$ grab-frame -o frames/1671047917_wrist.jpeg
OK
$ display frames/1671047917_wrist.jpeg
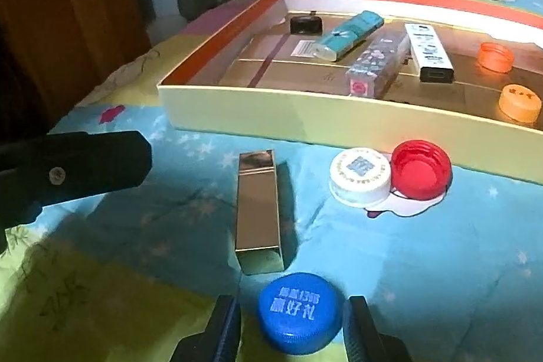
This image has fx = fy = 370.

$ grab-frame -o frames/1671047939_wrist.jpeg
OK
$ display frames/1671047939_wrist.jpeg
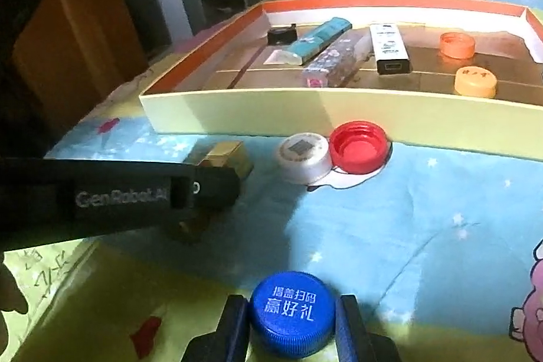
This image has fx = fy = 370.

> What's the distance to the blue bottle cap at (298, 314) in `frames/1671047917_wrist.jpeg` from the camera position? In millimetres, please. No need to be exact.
The blue bottle cap at (298, 314) in `frames/1671047917_wrist.jpeg` appears at a camera distance of 119 mm.
